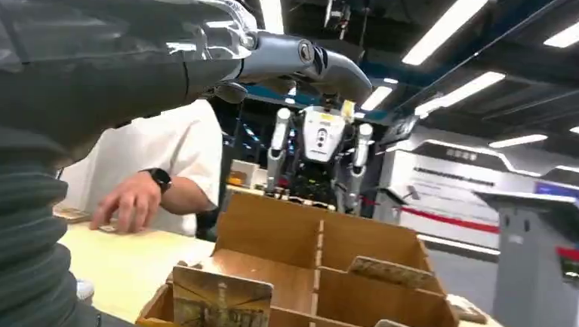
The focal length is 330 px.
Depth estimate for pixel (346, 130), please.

Around 211 centimeters.

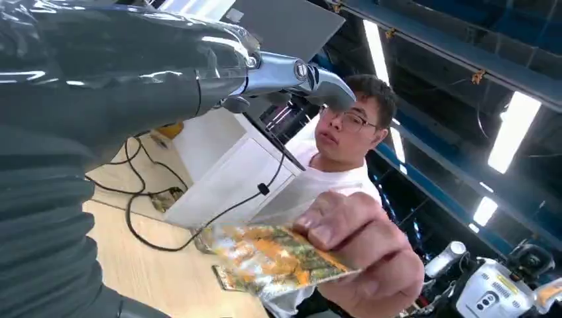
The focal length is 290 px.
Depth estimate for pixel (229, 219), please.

Around 67 centimeters.

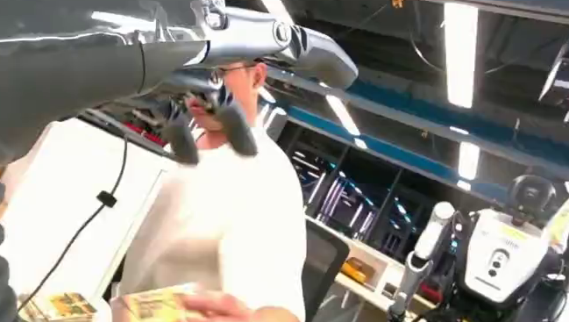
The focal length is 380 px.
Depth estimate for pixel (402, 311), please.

Around 179 centimeters.

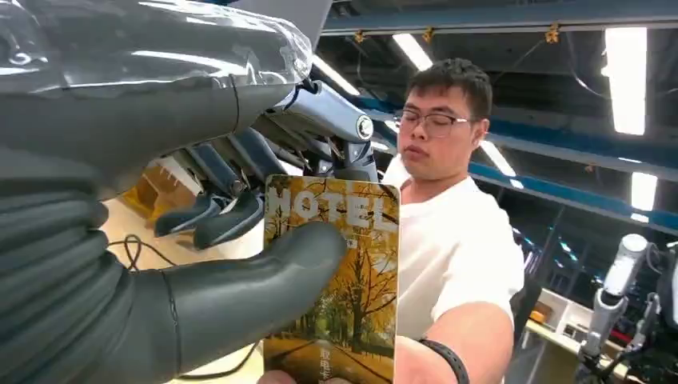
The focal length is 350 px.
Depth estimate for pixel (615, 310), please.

Around 146 centimeters.

